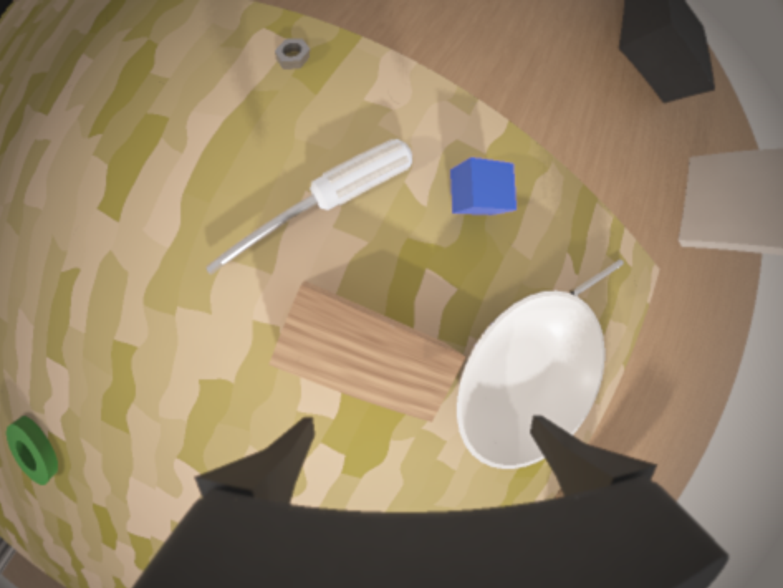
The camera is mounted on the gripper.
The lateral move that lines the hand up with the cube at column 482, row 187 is four centimetres to the right.
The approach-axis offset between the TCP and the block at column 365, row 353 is four centimetres.
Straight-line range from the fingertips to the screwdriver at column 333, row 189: twelve centimetres.
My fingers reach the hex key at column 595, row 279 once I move fifteen centimetres to the right, six centimetres up and twelve centimetres forward.
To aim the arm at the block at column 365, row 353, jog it three centimetres to the left and two centimetres up.
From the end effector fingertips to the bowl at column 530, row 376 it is fourteen centimetres.
